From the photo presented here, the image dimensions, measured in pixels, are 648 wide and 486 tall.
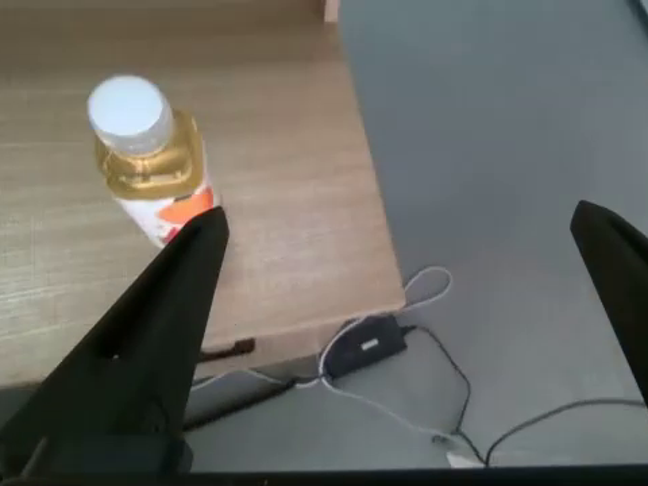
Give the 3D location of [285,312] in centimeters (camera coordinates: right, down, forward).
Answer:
(-3.4, 6.3, 40.4)

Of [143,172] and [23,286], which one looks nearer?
[143,172]

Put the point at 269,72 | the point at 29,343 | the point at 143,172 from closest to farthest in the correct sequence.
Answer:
1. the point at 143,172
2. the point at 29,343
3. the point at 269,72

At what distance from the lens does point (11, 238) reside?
394 millimetres

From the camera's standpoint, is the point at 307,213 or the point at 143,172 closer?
the point at 143,172

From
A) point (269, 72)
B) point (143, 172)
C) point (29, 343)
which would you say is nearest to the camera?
point (143, 172)

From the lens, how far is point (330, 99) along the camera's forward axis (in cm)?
47.5

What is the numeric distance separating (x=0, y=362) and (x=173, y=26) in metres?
0.353

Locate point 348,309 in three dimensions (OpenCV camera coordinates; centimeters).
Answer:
(2.4, 6.2, 41.0)

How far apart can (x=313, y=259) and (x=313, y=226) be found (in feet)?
0.112

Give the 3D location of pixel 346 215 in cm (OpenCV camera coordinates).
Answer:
(2.4, -2.8, 44.0)

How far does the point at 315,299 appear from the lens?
16.14 inches

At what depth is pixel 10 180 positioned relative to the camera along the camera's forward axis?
40.8cm

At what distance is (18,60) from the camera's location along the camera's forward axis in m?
0.441

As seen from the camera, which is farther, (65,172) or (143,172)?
(65,172)

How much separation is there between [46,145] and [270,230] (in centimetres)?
21.6

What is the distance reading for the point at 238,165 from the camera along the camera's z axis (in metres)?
0.443

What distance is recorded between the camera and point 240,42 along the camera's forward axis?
0.482 m

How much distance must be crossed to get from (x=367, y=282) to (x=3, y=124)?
1.185 feet

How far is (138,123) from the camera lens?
256 millimetres

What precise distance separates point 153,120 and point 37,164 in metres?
0.222

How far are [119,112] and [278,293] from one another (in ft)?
0.687

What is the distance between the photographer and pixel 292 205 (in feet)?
1.431
